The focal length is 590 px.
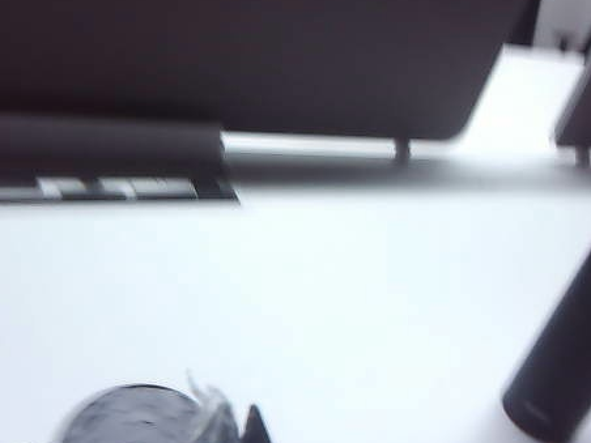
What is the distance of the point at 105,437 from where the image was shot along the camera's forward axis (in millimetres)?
298

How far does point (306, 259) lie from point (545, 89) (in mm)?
1129

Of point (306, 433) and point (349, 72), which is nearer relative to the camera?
point (306, 433)

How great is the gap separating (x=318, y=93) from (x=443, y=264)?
0.277 meters

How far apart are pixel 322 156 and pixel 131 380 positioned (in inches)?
19.09

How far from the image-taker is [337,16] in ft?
2.374

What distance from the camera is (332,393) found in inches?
19.02

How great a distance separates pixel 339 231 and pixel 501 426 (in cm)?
27.6

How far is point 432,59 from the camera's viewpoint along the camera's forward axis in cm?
81.4

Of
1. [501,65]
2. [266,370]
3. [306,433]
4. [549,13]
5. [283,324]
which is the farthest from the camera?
[549,13]

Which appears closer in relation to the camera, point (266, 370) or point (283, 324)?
point (266, 370)

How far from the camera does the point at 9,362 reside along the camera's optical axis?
0.437 m

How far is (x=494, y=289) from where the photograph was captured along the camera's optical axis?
26.20 inches

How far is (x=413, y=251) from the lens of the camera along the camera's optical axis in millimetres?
694

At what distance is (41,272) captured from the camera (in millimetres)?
521

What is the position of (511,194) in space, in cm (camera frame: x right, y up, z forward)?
(32.7, 4.2, 89.9)

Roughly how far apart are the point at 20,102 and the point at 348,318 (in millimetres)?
425

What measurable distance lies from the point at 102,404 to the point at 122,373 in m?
0.143

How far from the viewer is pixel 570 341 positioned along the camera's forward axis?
463mm

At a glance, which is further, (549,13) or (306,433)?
(549,13)

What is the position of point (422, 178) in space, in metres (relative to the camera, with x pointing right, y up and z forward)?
(0.188, 0.064, 0.871)

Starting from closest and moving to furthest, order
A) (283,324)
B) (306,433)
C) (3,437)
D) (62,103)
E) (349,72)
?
1. (3,437)
2. (306,433)
3. (283,324)
4. (62,103)
5. (349,72)

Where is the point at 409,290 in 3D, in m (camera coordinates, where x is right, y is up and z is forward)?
(0.120, -0.072, 0.626)
